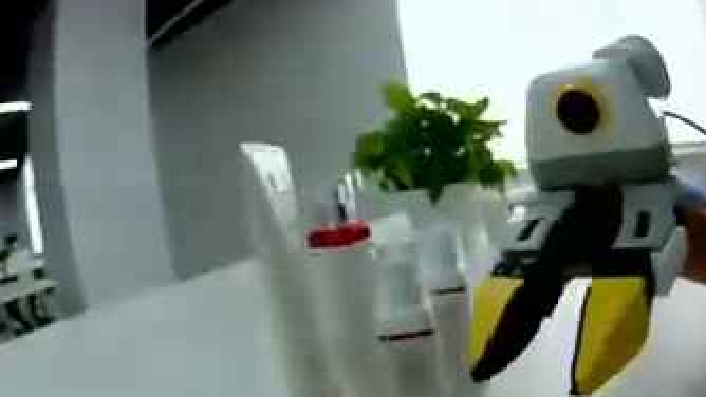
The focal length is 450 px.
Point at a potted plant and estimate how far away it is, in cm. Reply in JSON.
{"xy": [428, 155], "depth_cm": 93.3}
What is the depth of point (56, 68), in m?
1.96
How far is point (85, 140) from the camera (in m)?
2.19
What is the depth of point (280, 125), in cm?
298.4
